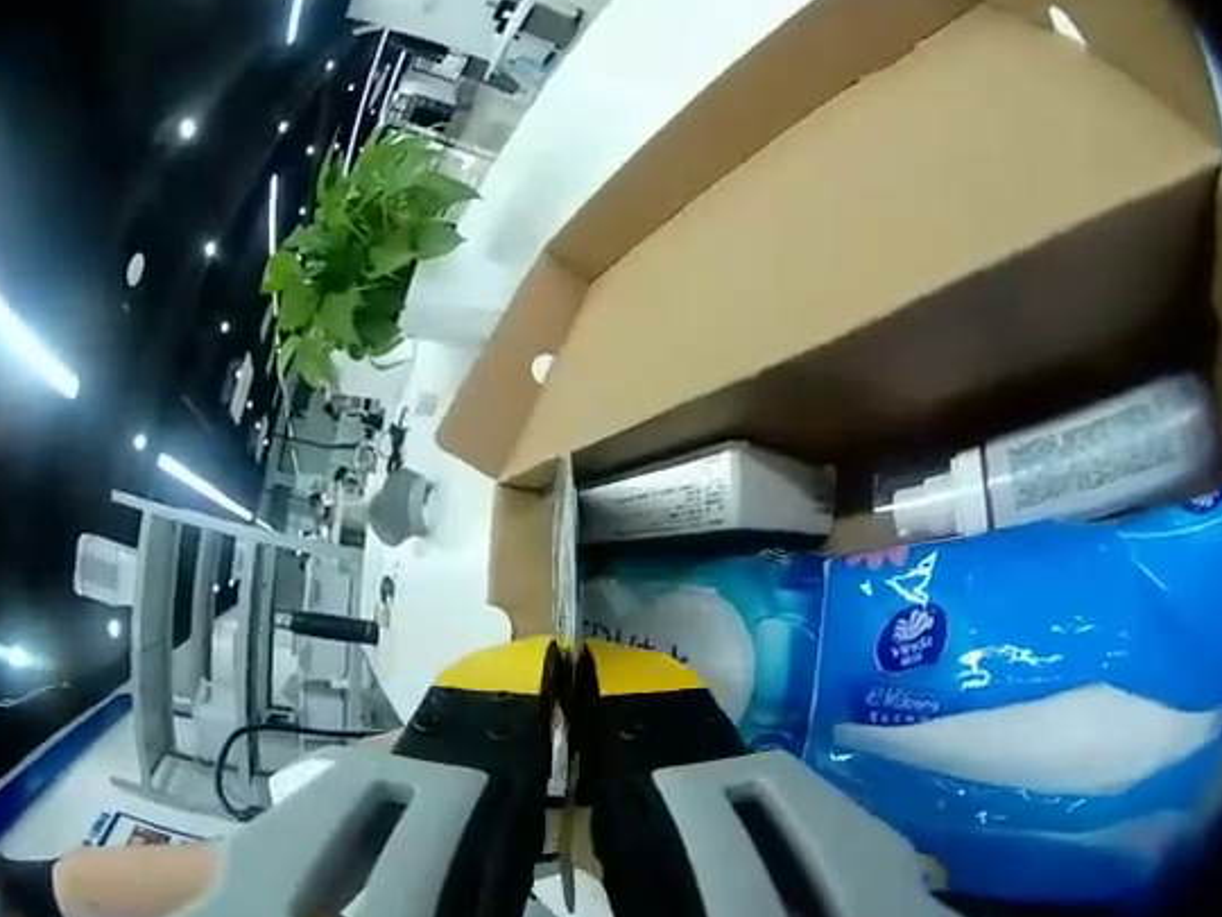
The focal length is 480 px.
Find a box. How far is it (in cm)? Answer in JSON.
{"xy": [729, 485], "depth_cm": 13.6}
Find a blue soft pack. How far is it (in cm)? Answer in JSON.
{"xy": [729, 614], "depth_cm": 13.2}
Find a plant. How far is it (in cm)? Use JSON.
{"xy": [338, 279], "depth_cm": 51.8}
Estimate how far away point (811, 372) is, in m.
0.100
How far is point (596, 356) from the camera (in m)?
0.214
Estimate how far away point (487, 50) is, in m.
3.913
